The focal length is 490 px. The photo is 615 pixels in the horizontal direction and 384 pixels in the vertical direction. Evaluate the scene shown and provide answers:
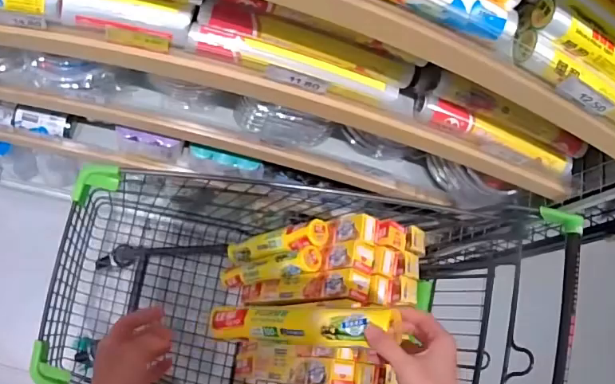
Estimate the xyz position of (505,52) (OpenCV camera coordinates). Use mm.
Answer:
(236, -176, 550)

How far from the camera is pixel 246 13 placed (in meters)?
0.64

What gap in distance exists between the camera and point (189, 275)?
1.02 metres

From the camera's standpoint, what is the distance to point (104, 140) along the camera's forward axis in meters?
1.11

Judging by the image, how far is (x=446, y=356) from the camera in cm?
47.2

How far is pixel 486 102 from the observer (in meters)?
0.73

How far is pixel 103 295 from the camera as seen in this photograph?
941 mm

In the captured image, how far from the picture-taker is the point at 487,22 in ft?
1.61

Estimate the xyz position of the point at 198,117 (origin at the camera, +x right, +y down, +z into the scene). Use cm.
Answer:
(-20.1, -14.3, 89.8)

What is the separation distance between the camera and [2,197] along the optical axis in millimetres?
1565

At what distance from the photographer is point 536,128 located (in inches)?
29.78
